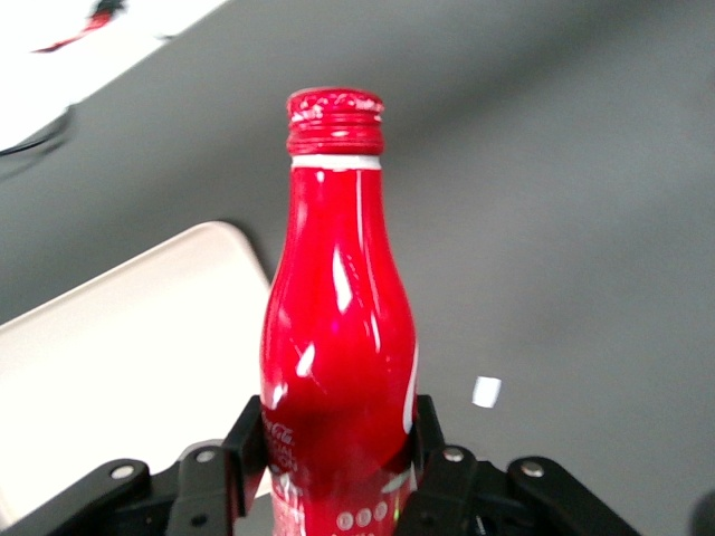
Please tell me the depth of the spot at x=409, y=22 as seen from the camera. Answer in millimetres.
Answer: 367 mm.
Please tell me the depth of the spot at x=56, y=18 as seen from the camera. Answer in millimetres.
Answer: 387 mm.
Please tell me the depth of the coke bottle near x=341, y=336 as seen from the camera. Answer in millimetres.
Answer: 119 mm.
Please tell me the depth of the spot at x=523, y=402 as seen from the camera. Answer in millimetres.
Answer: 399 mm.
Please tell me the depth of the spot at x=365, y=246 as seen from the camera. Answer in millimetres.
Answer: 121 mm.
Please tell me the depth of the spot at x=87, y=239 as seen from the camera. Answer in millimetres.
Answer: 413 mm.
